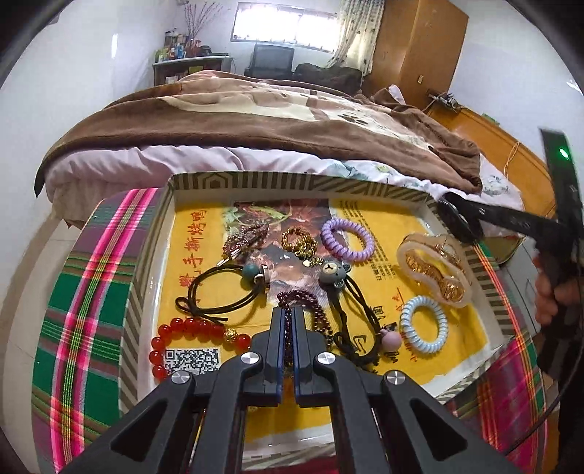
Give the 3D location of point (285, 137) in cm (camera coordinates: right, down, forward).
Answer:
(-1.1, -27.8, 47.9)

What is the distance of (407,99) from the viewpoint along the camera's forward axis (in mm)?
1398

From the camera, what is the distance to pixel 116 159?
326mm

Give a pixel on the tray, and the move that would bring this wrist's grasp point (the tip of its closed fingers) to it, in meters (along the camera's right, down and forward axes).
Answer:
[241,182], offset (-0.049, -0.108, 0.086)

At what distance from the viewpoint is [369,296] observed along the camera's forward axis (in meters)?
0.17

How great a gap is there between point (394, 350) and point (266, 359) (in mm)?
109

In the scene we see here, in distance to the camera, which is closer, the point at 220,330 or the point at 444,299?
the point at 220,330

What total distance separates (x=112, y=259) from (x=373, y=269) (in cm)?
23.9

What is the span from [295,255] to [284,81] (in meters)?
1.65

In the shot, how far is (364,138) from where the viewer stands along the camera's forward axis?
64.1 centimetres

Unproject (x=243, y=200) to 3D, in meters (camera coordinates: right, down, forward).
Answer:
(-0.049, -0.058, 0.229)

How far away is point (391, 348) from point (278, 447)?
10.1 centimetres

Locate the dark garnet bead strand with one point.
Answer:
(321, 321)

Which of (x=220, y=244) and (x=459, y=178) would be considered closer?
(x=220, y=244)

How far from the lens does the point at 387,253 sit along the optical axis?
21.2 cm

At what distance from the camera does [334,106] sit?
3.151 ft

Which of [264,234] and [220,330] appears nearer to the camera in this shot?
[220,330]

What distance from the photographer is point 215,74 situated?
113.9cm

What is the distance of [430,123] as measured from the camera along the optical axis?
107.3 centimetres
